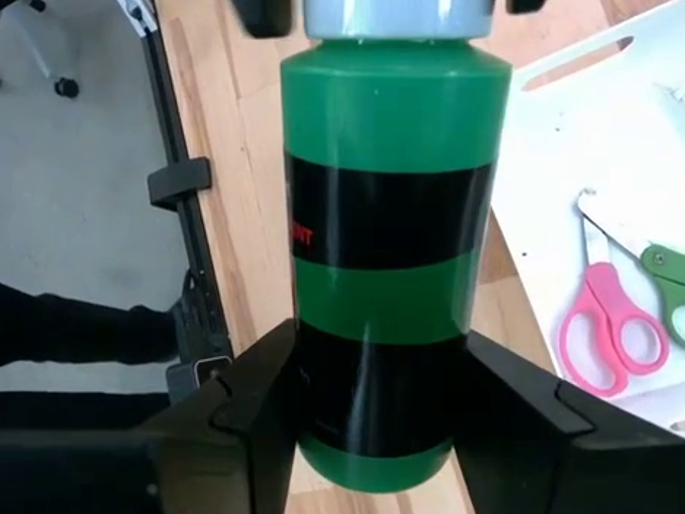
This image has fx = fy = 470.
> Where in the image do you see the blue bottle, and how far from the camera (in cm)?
I don't see a blue bottle.
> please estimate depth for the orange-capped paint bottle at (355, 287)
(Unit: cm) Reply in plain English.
This photo doesn't show any orange-capped paint bottle.
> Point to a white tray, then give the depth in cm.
(656, 212), 29.1 cm
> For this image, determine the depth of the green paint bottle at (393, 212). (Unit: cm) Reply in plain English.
That's 6.5 cm.
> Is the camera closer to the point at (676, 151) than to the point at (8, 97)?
Yes
